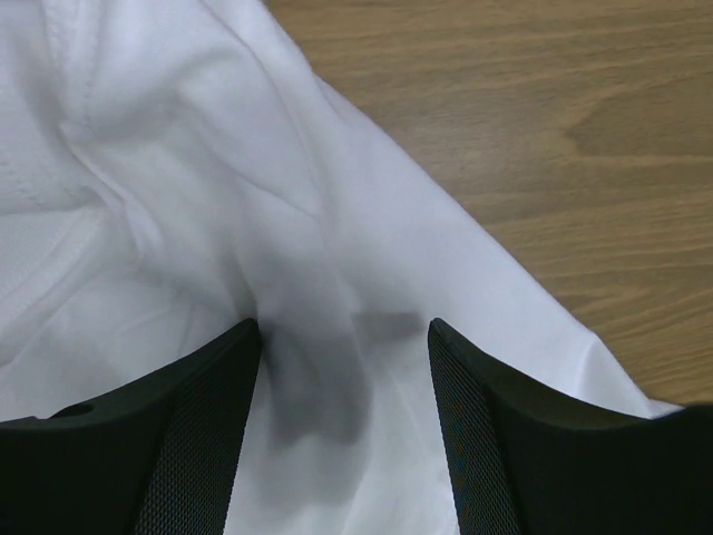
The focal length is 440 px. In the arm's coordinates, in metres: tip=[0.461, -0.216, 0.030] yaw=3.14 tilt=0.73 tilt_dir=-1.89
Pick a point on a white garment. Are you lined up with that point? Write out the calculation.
White garment: pixel (194, 186)
Where the gripper would land, going straight down: (337, 323)
Offset right in the image ~ -0.044 m
Offset up in the image ~ 0.048 m
Image right, in the arm's axes = (cos(yaw), sin(yaw)) = (cos(3.14), sin(3.14)) = (-1.000, 0.002)
Image up, in the arm's axes = (-sin(yaw), cos(yaw)) = (-0.002, -1.000)
Move = offset right * image right + offset up * image up = -0.044 * (-1.000, 0.002) + 0.048 * (-0.002, -1.000) = (0.044, -0.048) m
Goal = tip + move = (0.461, -0.216) + (0.044, -0.048) = (0.505, -0.264) m
Length of the move = sqrt(0.044**2 + (-0.048)**2) = 0.065 m
Lined up (within 0.02 m)? 0.065 >= 0.02, so no
